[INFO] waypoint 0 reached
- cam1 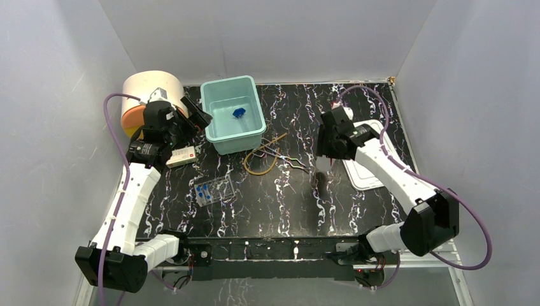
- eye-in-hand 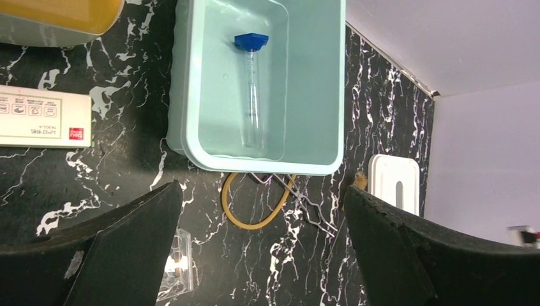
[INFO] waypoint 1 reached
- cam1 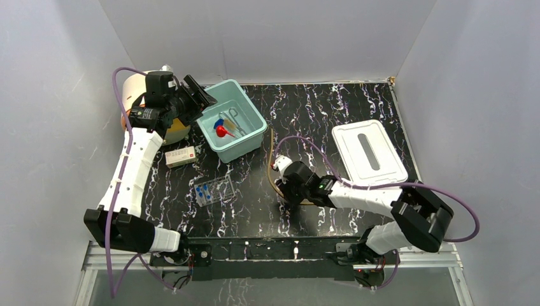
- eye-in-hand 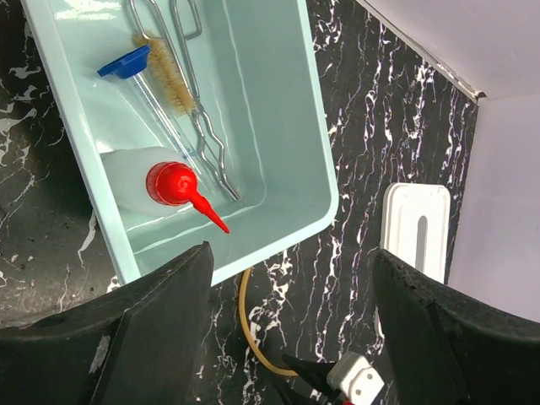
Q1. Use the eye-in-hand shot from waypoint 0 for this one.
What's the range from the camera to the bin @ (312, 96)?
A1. 394 mm

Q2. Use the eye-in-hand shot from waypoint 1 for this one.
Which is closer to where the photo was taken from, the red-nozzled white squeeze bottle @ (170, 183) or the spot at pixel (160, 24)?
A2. the red-nozzled white squeeze bottle @ (170, 183)

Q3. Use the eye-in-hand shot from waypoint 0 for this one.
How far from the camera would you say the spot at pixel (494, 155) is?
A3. 741 mm

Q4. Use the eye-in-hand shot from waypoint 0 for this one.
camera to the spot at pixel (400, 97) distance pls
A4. 749 mm

